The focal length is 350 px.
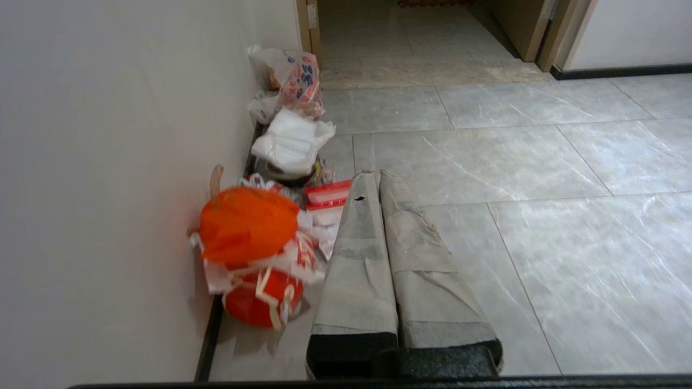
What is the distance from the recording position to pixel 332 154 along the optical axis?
4.305 feet

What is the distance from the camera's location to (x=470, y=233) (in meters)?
1.025

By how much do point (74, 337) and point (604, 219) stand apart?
50.13 inches

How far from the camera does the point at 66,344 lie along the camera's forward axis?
1.387 ft

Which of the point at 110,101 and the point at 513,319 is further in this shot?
the point at 513,319

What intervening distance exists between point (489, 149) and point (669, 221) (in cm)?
56.1

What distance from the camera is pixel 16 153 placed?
0.370 meters

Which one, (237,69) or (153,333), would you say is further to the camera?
(237,69)

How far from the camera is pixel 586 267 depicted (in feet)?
3.045

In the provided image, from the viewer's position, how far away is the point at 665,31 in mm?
1523

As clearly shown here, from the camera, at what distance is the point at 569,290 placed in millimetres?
881

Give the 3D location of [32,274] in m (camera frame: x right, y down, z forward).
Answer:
(-0.343, 0.081, 0.383)

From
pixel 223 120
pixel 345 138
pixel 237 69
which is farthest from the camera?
pixel 345 138

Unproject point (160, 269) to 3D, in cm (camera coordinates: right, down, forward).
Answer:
(-33.5, 12.6, 63.3)

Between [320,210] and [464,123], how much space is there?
772mm

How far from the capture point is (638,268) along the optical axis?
36.21 inches

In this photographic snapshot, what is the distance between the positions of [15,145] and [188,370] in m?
0.529

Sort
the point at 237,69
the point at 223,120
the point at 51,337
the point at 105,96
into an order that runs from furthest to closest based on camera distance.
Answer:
the point at 237,69, the point at 223,120, the point at 105,96, the point at 51,337

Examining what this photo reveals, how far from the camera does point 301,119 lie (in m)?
1.220

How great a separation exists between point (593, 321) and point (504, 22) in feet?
6.295

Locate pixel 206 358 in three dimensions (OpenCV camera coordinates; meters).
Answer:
(-0.308, 0.350, 0.774)

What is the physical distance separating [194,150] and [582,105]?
5.101ft

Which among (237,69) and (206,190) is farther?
(237,69)
